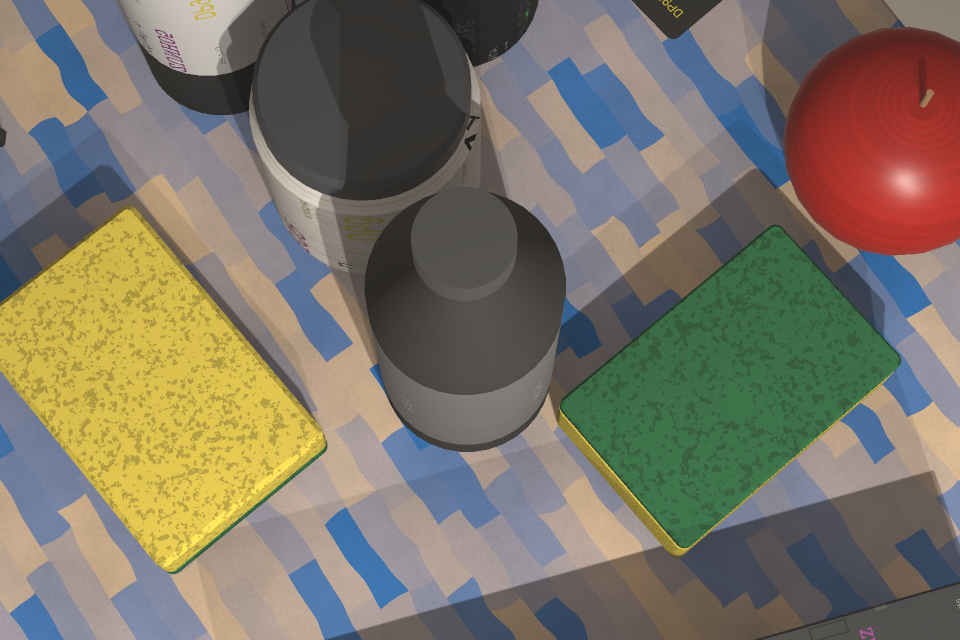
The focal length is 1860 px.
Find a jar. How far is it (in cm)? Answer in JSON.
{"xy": [362, 119], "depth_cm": 60.1}
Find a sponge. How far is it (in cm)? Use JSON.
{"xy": [153, 390], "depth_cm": 65.3}
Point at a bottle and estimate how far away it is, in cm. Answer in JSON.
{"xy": [465, 317], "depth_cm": 54.1}
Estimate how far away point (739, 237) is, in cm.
69.3
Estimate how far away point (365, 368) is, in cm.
68.0
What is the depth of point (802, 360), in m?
0.65
